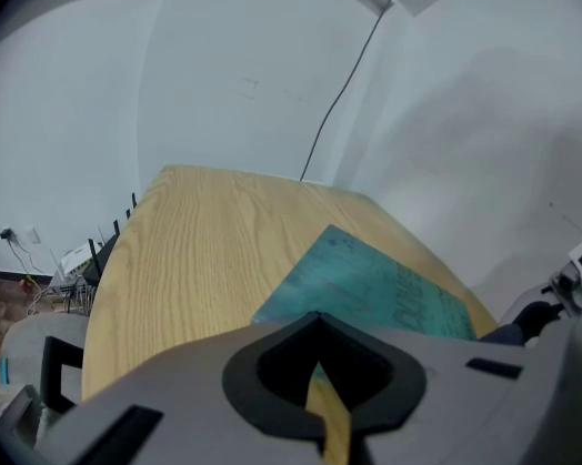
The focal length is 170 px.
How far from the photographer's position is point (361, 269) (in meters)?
0.17

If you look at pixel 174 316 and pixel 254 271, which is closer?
pixel 174 316

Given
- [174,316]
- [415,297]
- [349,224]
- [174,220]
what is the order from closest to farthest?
[174,316]
[415,297]
[174,220]
[349,224]

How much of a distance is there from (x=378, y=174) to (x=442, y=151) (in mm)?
230

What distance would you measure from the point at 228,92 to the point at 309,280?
1.781 ft

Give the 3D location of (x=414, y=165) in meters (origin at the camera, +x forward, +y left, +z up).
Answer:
(0.396, -0.363, 0.202)

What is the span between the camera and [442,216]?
33.6 centimetres

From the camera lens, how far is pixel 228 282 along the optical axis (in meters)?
0.16

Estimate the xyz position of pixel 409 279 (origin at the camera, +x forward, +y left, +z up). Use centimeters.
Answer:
(17.3, -14.5, -6.0)

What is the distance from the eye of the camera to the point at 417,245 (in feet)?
1.19

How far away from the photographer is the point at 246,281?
16.8 cm

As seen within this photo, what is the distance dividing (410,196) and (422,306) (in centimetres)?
40.4

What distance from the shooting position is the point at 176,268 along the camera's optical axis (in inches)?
6.14

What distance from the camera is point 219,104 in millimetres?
404

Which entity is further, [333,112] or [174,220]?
[333,112]

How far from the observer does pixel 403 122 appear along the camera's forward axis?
0.41 metres

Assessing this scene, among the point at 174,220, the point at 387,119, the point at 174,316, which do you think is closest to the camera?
the point at 174,316

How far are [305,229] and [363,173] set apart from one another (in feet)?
1.48

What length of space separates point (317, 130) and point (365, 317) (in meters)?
0.59

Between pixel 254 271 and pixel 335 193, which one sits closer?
pixel 254 271

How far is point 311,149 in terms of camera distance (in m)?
0.56

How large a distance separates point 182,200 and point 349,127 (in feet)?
1.82

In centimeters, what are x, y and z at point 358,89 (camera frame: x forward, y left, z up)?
(43.9, -21.4, 49.7)
